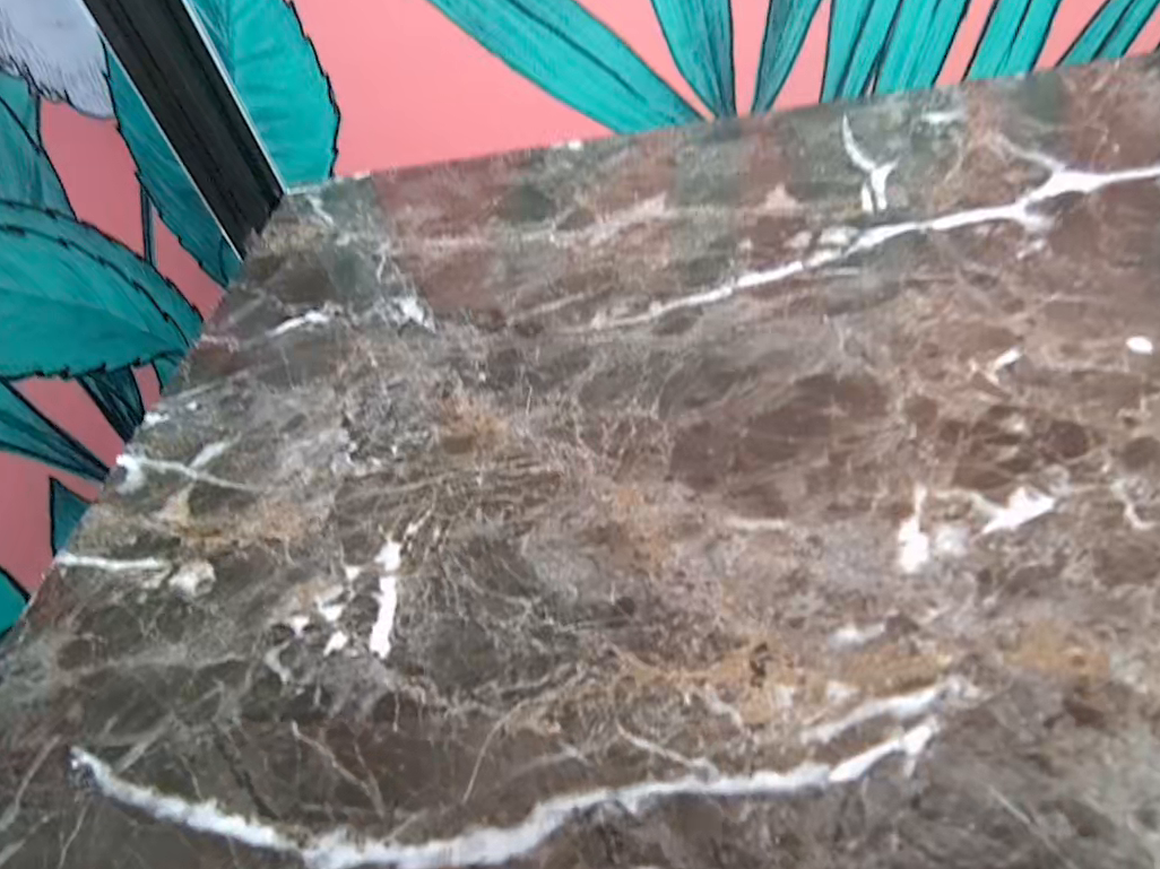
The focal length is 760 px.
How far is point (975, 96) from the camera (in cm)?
31.6
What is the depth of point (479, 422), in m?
0.259
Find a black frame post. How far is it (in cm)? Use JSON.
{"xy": [152, 43], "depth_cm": 35.6}
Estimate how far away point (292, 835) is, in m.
0.181
